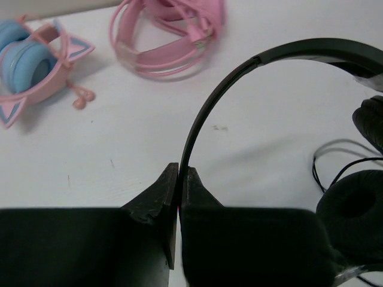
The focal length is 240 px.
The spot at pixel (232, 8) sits 479 mm from the camera.
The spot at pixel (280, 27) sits 469 mm from the camera.
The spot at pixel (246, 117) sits 390 mm from the camera.
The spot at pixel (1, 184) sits 327 mm from the camera.
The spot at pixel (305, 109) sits 403 mm from the camera.
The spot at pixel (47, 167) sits 339 mm from the camera.
